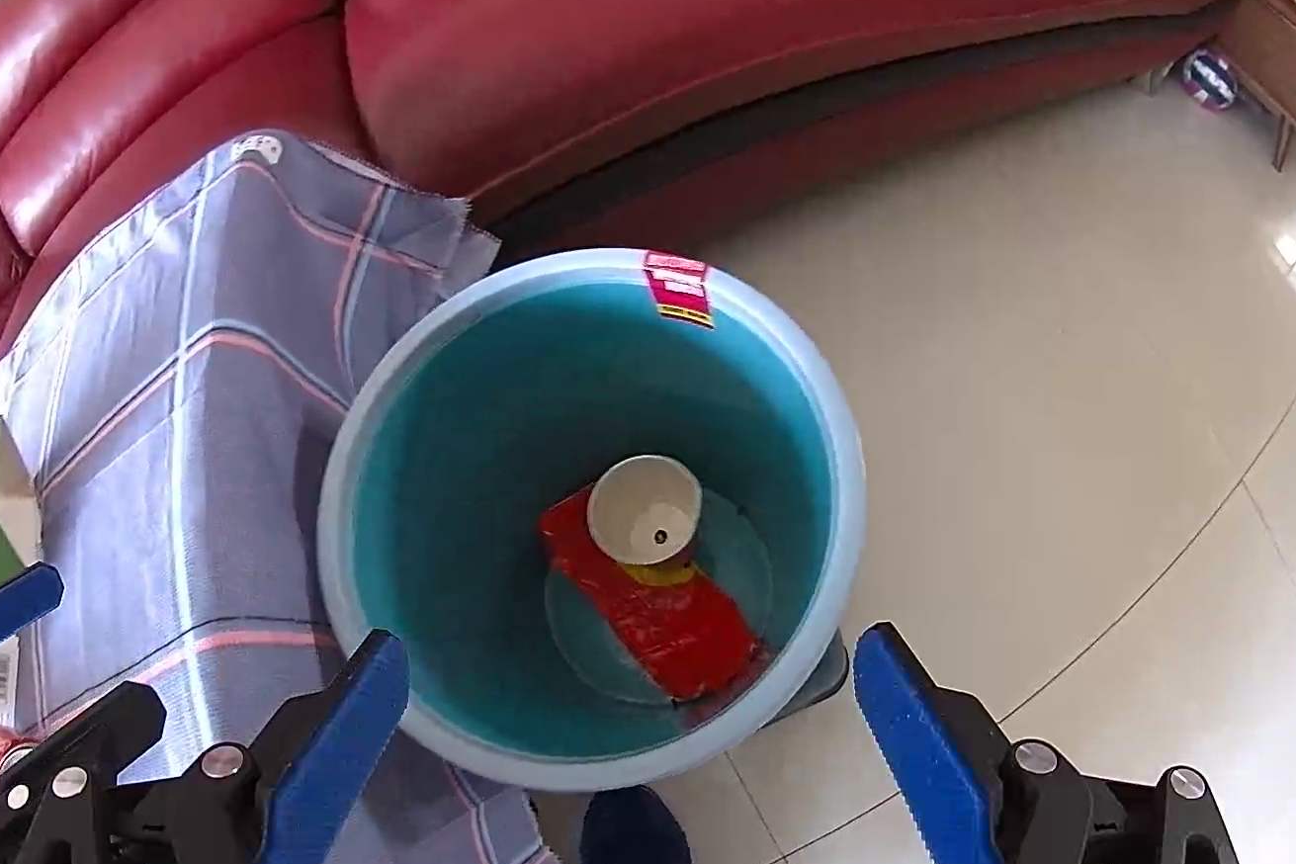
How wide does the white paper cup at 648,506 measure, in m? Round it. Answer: 0.07 m
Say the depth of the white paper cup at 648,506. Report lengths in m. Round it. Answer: 0.39 m
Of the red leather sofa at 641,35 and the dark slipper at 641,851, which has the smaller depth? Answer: the red leather sofa
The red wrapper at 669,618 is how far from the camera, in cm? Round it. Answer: 43 cm
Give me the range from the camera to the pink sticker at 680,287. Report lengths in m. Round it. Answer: 0.27 m
